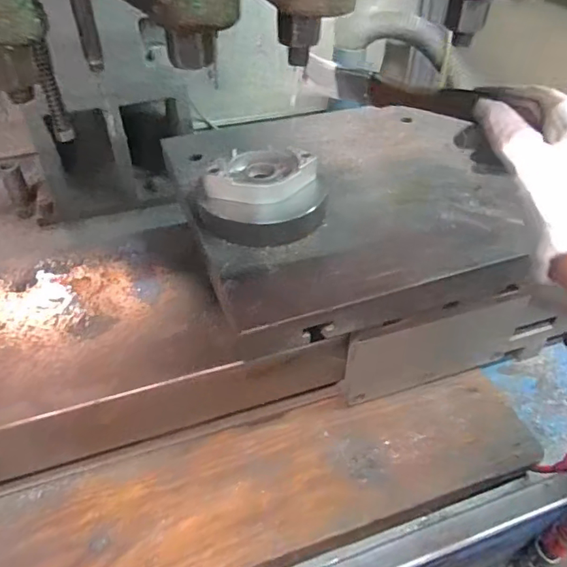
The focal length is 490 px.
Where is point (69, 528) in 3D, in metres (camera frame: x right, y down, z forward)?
(-0.173, 0.198, 0.397)

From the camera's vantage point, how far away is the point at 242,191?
0.416 meters

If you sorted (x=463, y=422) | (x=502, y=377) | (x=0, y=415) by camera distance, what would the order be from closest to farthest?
(x=0, y=415) → (x=463, y=422) → (x=502, y=377)

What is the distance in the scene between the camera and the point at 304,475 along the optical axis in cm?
43.2

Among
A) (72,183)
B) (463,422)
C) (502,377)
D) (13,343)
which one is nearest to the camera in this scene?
(13,343)

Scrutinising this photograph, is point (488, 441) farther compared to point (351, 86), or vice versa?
point (488, 441)

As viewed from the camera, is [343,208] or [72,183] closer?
[343,208]

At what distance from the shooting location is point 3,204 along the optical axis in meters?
0.823

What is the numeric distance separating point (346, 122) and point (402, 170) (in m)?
0.112

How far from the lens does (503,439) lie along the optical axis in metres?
0.463

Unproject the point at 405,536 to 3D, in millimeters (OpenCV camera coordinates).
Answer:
(98, 204, 396)

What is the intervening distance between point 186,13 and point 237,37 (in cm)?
81.6

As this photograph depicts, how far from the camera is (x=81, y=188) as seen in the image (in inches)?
30.47

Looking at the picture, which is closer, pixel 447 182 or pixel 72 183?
pixel 447 182

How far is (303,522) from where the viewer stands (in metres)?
0.405

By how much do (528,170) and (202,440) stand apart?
34.6 cm

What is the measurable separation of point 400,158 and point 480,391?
0.856 ft

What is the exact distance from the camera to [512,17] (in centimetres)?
71.8

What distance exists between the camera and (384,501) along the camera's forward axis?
0.420 m

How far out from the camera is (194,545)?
1.284 ft

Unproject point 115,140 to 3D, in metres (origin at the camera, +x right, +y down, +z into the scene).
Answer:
(-0.248, -0.212, 0.726)

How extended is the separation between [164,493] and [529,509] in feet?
1.000

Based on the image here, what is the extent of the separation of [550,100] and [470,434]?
0.313 meters
